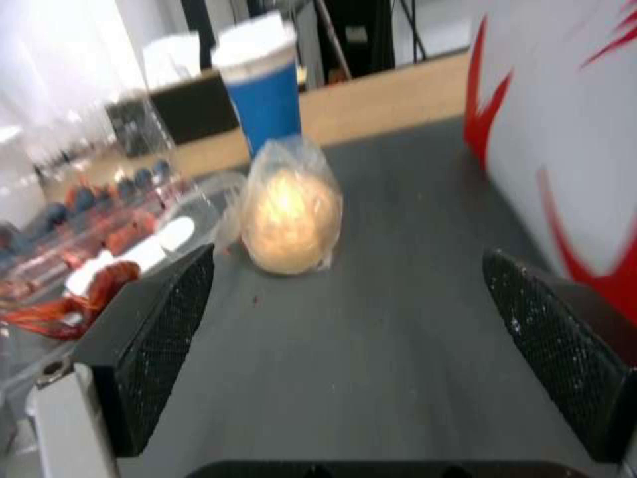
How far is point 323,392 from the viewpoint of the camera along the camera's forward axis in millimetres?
190

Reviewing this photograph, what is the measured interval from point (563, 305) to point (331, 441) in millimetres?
123

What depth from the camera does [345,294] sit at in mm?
242

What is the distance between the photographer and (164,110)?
1.861 feet

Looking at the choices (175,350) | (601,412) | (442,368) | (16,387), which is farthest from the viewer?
(16,387)

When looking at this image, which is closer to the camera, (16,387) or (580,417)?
(580,417)

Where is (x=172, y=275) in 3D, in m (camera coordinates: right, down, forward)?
(-0.045, 0.008, 0.098)

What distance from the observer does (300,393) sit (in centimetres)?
19.3

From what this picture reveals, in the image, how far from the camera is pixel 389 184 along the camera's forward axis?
33.1cm

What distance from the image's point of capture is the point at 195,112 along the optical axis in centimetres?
57.1

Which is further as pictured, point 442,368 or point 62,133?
point 62,133

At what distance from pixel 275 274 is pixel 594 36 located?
0.228 metres

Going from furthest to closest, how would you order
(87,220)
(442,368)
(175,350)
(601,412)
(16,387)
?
(87,220) > (16,387) > (442,368) > (175,350) > (601,412)

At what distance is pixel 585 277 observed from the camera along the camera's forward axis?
0.486 ft

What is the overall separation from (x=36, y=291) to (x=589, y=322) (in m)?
0.421

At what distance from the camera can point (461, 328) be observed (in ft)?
0.638

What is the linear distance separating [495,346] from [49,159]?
45.9 centimetres

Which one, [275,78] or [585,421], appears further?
[275,78]

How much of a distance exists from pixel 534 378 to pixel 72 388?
0.189 meters

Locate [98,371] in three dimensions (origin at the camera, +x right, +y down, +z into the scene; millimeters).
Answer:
(-49, 22, 70)

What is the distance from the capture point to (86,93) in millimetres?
641

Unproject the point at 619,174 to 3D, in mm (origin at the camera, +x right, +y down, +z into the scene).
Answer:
(113, -18, 120)

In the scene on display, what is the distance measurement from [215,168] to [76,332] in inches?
10.06
